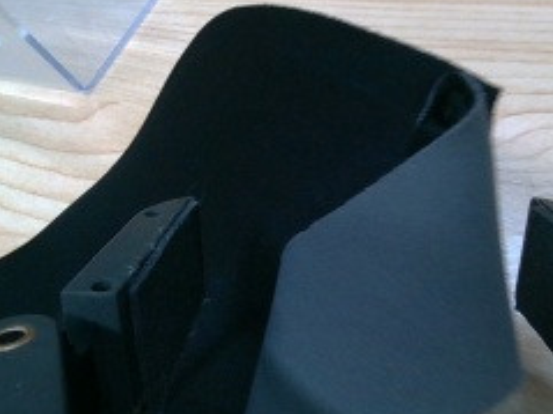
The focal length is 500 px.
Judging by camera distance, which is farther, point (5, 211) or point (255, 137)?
point (5, 211)

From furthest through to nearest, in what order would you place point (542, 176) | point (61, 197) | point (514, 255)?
point (61, 197) → point (542, 176) → point (514, 255)

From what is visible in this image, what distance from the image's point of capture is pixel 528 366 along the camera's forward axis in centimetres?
11.0

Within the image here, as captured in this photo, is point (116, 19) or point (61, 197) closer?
point (61, 197)

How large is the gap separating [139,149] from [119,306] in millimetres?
128

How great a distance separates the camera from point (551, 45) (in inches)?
5.78

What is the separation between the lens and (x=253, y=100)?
0.565ft

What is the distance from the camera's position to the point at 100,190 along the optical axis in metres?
0.186

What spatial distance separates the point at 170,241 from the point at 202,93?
0.109 m

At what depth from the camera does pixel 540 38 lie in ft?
0.490

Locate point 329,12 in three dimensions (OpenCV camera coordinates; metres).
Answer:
(0.020, -0.073, 0.190)

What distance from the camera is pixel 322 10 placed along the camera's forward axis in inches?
7.57

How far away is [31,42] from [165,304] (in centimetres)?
15.7

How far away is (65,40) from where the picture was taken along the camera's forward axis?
22.1cm

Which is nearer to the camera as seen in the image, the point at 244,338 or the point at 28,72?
the point at 244,338

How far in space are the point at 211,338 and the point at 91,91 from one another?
5.42 inches

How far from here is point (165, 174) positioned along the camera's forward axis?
0.577ft

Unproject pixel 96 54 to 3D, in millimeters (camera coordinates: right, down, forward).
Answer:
(-77, -66, 224)

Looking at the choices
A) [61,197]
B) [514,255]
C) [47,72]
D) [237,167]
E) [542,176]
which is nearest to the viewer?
[514,255]

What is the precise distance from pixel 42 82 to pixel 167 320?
0.606 ft

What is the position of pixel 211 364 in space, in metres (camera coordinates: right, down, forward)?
(-0.015, 0.038, 0.122)

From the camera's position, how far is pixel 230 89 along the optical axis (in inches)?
7.01

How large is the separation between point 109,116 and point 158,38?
0.043 m
